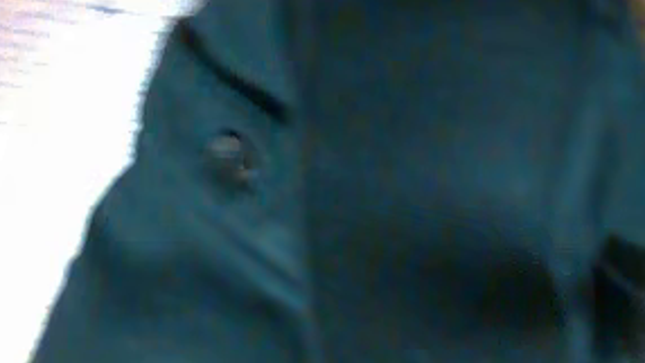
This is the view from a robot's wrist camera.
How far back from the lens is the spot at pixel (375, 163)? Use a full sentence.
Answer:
The distance between the lens and the spot at pixel (375, 163) is 0.16 meters.
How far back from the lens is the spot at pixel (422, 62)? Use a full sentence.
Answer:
The distance between the lens and the spot at pixel (422, 62) is 0.16 meters.
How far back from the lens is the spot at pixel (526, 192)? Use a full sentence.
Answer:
The distance between the lens and the spot at pixel (526, 192) is 0.16 meters.
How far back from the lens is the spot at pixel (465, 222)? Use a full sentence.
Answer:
The distance between the lens and the spot at pixel (465, 222) is 0.16 meters.
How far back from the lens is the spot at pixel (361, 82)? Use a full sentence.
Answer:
The distance between the lens and the spot at pixel (361, 82) is 0.16 meters.
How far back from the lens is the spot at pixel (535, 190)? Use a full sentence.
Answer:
The distance between the lens and the spot at pixel (535, 190) is 0.16 meters.
